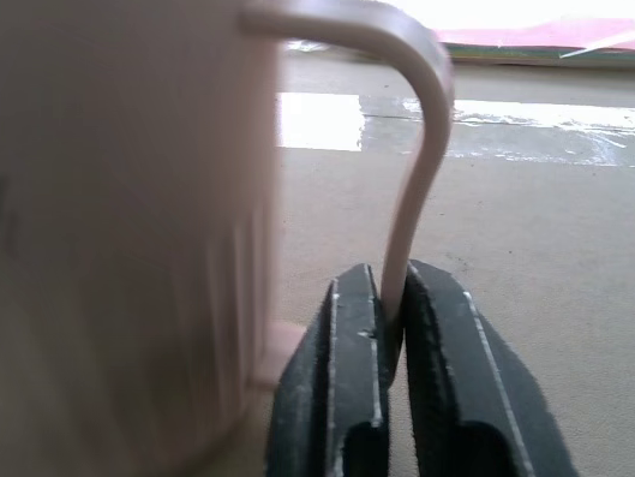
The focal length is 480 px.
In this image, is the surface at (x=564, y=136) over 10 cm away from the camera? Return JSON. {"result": true}
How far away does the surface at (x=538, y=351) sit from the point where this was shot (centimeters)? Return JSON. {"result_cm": 12.5}
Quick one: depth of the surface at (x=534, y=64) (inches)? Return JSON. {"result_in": 12.4}
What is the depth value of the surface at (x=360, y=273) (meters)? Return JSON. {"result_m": 0.084}
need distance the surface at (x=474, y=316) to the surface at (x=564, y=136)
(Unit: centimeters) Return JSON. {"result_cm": 20.0}
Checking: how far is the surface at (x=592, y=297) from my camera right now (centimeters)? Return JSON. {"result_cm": 14.2}
